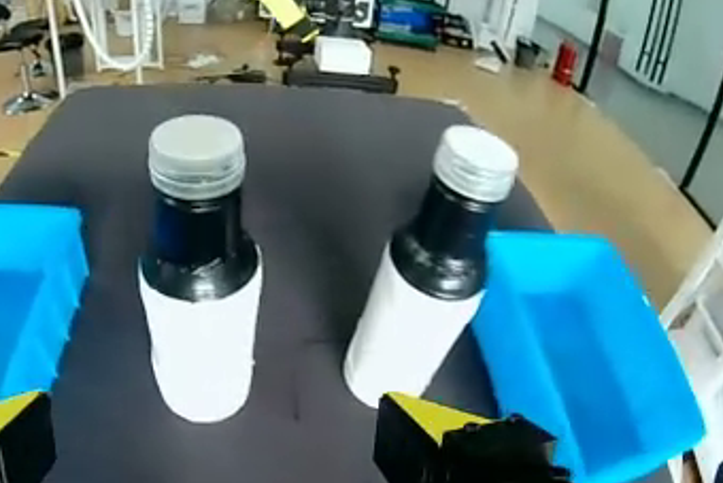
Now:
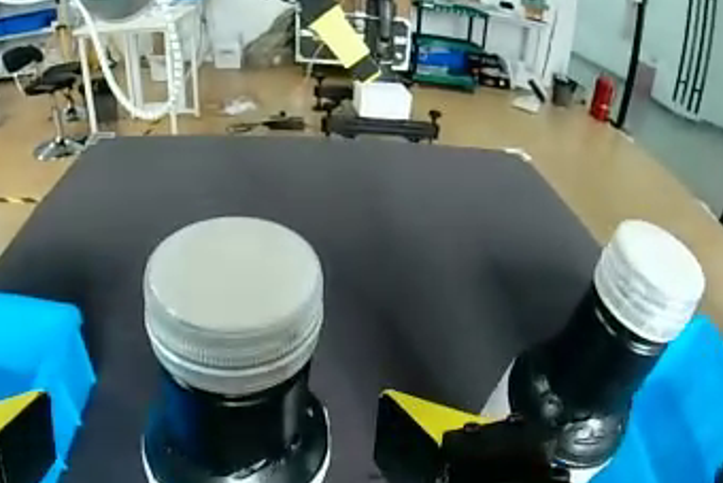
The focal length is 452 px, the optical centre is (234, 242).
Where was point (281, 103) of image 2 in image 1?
[244, 56]
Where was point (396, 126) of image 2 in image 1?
[356, 80]
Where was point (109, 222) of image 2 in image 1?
[91, 157]
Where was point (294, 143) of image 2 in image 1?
[257, 92]
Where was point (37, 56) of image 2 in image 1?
[4, 13]
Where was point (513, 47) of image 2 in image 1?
[477, 9]
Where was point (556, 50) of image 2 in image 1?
[520, 14]
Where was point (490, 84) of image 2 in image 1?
[452, 43]
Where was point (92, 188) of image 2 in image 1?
[74, 130]
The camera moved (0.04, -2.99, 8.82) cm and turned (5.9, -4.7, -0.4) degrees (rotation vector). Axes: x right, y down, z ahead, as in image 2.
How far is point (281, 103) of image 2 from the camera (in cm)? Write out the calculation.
Match in image 1: (244, 56)
Lens distortion: too large to triangulate
Depth ≈ 304.6 cm
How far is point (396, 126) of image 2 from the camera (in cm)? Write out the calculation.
Match in image 1: (356, 80)
Lens distortion: too large to triangulate
Depth ≈ 233.5 cm
